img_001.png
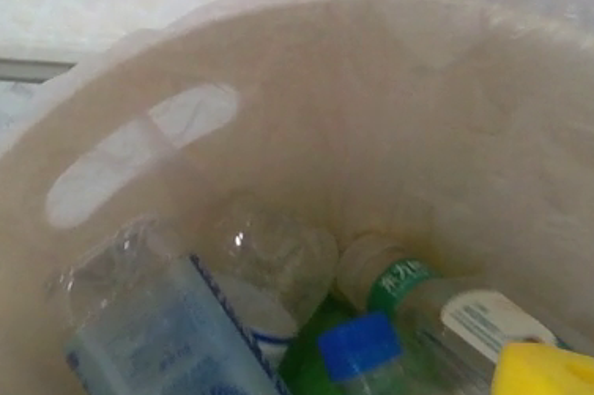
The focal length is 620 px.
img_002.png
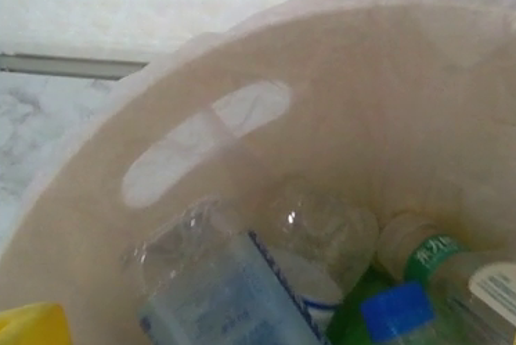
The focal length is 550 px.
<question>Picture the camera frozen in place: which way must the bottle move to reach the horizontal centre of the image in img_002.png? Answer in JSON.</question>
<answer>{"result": "left"}</answer>
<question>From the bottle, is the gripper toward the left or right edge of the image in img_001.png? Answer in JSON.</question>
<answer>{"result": "left"}</answer>
